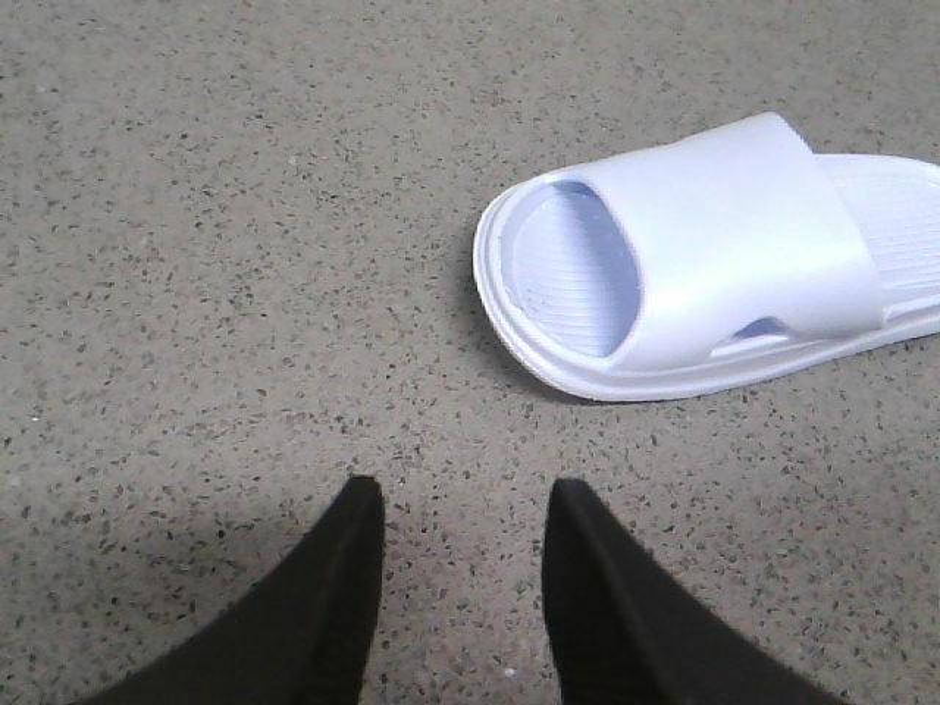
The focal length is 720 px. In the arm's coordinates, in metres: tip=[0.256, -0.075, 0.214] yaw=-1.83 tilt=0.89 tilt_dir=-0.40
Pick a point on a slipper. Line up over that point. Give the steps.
Slipper: at (726, 257)
Where the gripper would land: (389, 620)
Error right in the image ≈ 0.098 m
Error up in the image ≈ 0.111 m
Image right, in the arm's axes = (cos(yaw), sin(yaw)) = (cos(-1.83), sin(-1.83)) = (-0.256, -0.967)
Image up, in the arm's axes = (-sin(yaw), cos(yaw)) = (0.967, -0.256)
Move = error right × image right + error up × image up = 0.098 × (-0.256, -0.967) + 0.111 × (0.967, -0.256) = (0.082, -0.123) m
Goal = tip + move = (0.256, -0.075) + (0.082, -0.123) = (0.338, -0.198) m
Length of the move = √(0.082² + (-0.123)²) = 0.148 m
Lined up before the move (within 0.02 m)? 0.148 ≥ 0.02, so no
